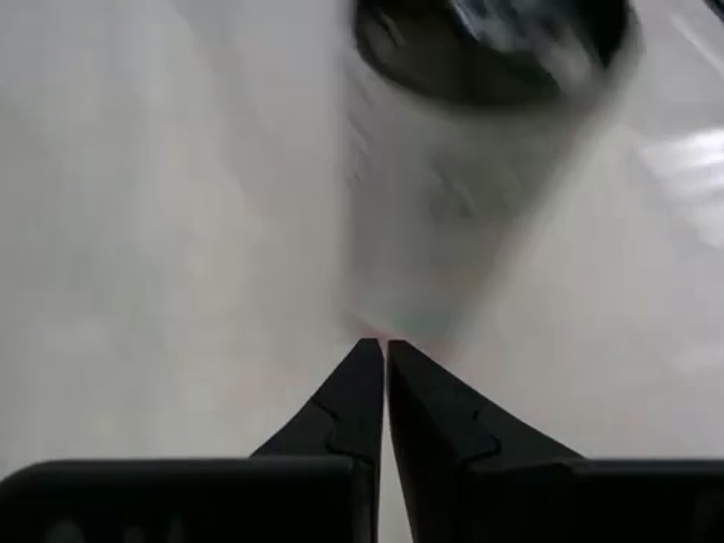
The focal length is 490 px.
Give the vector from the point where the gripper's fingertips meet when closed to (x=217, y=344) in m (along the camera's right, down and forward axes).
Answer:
(-0.075, 0.016, 0.125)

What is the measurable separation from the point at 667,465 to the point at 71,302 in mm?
268

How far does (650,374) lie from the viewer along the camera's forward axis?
10.02 inches

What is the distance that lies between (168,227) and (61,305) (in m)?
0.067

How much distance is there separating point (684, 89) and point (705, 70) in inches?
1.08

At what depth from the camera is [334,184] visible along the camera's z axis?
0.282 meters

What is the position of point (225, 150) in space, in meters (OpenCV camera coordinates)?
(-0.083, -0.074, 0.292)

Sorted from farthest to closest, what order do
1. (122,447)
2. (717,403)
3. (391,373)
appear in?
(717,403)
(122,447)
(391,373)

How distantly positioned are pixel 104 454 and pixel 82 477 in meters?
0.210

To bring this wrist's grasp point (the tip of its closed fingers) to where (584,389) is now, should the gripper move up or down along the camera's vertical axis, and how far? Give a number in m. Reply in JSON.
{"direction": "down", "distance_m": 0.039}

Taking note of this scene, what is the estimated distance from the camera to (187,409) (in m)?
0.220

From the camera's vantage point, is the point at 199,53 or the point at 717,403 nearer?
the point at 717,403

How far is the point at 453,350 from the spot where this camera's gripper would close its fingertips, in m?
0.146

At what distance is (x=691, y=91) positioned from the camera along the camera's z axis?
328mm

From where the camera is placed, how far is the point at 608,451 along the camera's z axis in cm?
23.6

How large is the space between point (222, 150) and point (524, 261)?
0.188 metres

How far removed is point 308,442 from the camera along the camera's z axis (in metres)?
0.062

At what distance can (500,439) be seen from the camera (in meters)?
0.063

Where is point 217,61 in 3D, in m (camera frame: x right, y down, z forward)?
(-0.099, -0.144, 0.329)

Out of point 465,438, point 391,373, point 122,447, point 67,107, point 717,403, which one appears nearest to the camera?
point 465,438

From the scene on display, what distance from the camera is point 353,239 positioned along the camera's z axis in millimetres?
270

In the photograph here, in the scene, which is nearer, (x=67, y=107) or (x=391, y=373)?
(x=391, y=373)

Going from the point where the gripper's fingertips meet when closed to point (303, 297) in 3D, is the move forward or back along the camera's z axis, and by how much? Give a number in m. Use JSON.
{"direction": "forward", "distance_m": 0.140}

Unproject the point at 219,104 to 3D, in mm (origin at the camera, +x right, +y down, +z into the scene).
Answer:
(-92, -107, 310)

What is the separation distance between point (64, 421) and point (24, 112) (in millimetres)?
209

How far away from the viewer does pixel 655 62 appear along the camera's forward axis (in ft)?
1.117

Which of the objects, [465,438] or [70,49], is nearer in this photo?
[465,438]
